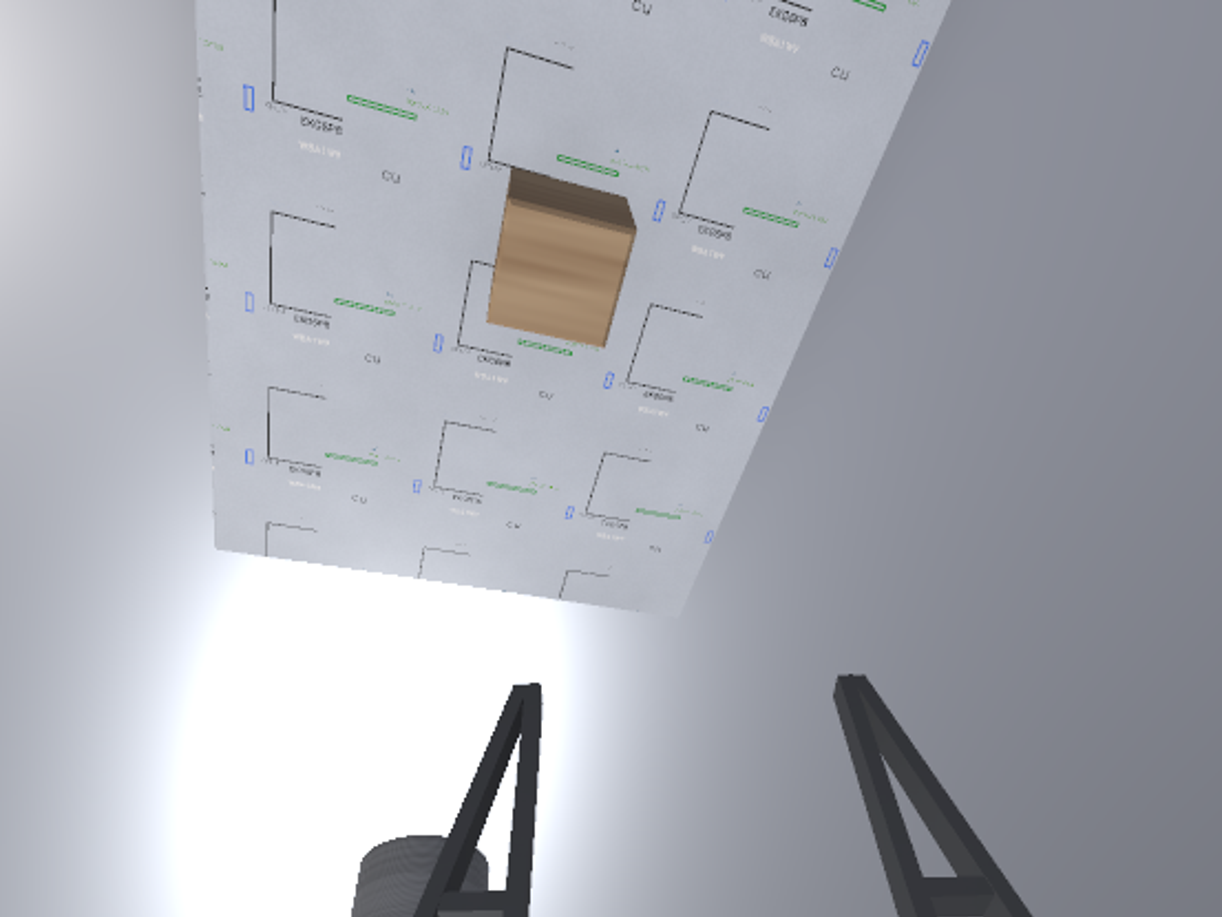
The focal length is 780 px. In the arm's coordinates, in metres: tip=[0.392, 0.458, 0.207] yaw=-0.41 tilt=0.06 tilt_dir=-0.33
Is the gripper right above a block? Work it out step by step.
Block: pixel (560, 259)
Where the gripper would land: (612, 305)
Error right in the picture ≈ -0.014 m
Error up in the picture ≈ 0.024 m
Picture right, in the arm's axes = (cos(yaw), sin(yaw)) = (cos(-0.41), sin(-0.41)) = (0.917, -0.399)
Picture up, in the arm's axes = (-sin(yaw), cos(yaw)) = (0.399, 0.917)
Move = error right * picture right + error up * picture up = -0.014 * (0.917, -0.399) + 0.024 * (0.399, 0.917) = (-0.003, 0.028) m
Goal = tip + move = (0.392, 0.458) + (-0.003, 0.028) = (0.389, 0.486) m
Distance to move = sqrt((-0.003)^2 + 0.028^2) = 0.028 m
Lined up (within 0.02 m)? 0.028 >= 0.02, so no
